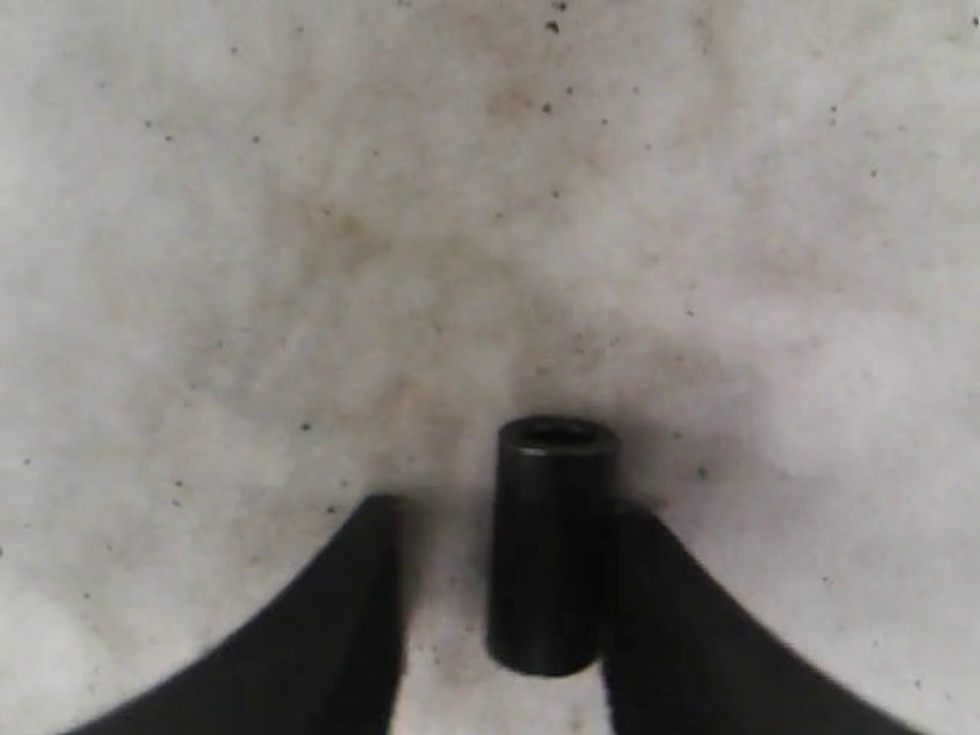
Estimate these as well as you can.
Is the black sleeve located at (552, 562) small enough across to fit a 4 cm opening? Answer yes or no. Yes
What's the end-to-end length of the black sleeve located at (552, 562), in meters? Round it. It's about 0.04 m long.
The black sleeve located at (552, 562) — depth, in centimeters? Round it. Estimated at 11 cm.
